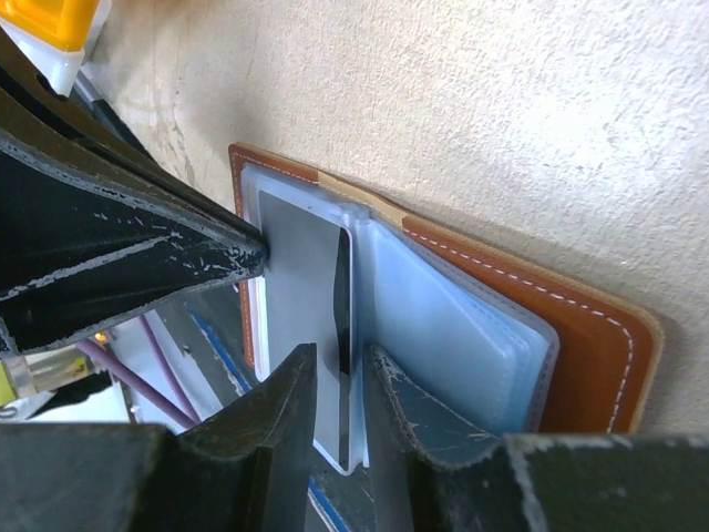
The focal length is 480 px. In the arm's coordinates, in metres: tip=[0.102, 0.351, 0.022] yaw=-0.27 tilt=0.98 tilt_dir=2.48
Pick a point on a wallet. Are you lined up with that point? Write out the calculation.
Wallet: pixel (525, 348)
Going straight down, the gripper lands at: (337, 357)
Error right in the image ≈ 0.057 m
Error up in the image ≈ 0.037 m
Image right, in the arm's axes = (cos(yaw), sin(yaw)) = (cos(-0.27), sin(-0.27)) = (0.964, -0.267)
Image up, in the arm's axes = (-sin(yaw), cos(yaw)) = (0.267, 0.964)
Move = error right × image right + error up × image up = 0.057 × (0.964, -0.267) + 0.037 × (0.267, 0.964) = (0.065, 0.020) m
Target = tip + move = (0.102, 0.351) + (0.065, 0.020) = (0.167, 0.371) m
Distance to move = √(0.065² + 0.020²) = 0.068 m
Lined up (within 0.02 m)? 0.068 ≥ 0.02, so no
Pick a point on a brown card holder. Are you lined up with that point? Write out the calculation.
Brown card holder: pixel (609, 331)
Going straight down, the gripper lands at: (337, 357)
Error right in the image ≈ 0.069 m
Error up in the image ≈ 0.045 m
Image right, in the arm's axes = (cos(yaw), sin(yaw)) = (cos(-0.27), sin(-0.27)) = (0.964, -0.267)
Image up, in the arm's axes = (-sin(yaw), cos(yaw)) = (0.267, 0.964)
Move = error right × image right + error up × image up = 0.069 × (0.964, -0.267) + 0.045 × (0.267, 0.964) = (0.079, 0.025) m
Target = tip + move = (0.102, 0.351) + (0.079, 0.025) = (0.181, 0.376) m
Distance to move = √(0.079² + 0.025²) = 0.083 m
Lined up (within 0.02 m)? 0.083 ≥ 0.02, so no
